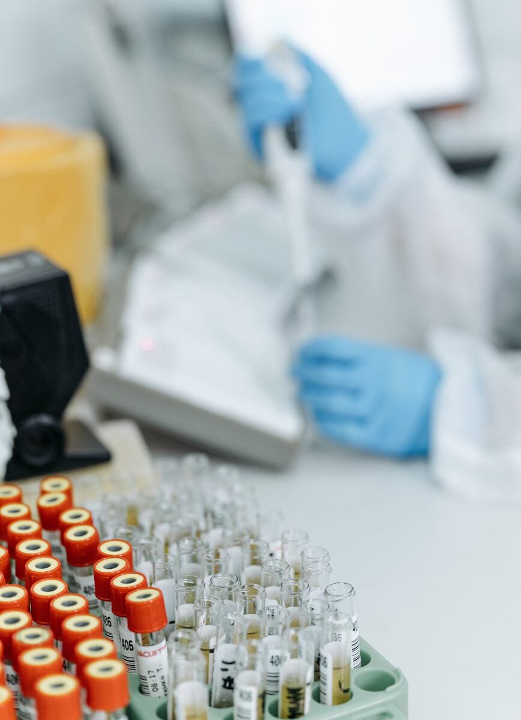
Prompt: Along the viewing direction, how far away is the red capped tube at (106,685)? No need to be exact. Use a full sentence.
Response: The range from the camera to the red capped tube at (106,685) is 50cm.

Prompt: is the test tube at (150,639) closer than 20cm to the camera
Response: Nope

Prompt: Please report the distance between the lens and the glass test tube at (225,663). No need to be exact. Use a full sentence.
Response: Seen from the camera, the glass test tube at (225,663) lies at a depth of 54cm.

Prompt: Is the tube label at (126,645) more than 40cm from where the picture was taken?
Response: Yep

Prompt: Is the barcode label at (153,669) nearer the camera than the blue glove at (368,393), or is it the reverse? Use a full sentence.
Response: For the barcode label at (153,669) versus the blue glove at (368,393), closer to the camera is the barcode label.

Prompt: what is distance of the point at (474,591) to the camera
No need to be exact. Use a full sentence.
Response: The point at (474,591) is at a depth of 69cm.

